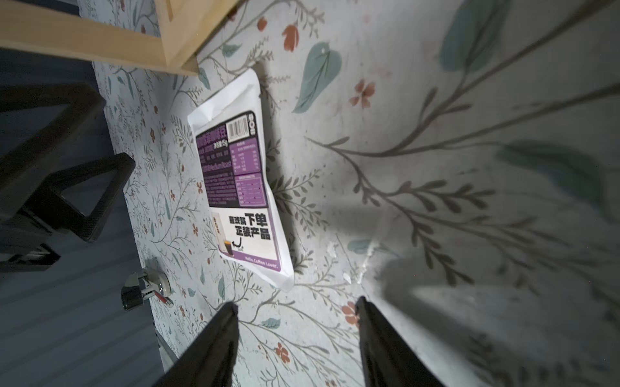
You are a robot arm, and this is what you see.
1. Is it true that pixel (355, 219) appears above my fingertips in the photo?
yes
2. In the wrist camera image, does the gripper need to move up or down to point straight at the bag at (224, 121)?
up
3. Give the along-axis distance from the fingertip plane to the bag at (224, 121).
approximately 8.5 cm
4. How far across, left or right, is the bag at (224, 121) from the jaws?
left: 5.1 cm
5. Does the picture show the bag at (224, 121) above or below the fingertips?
above
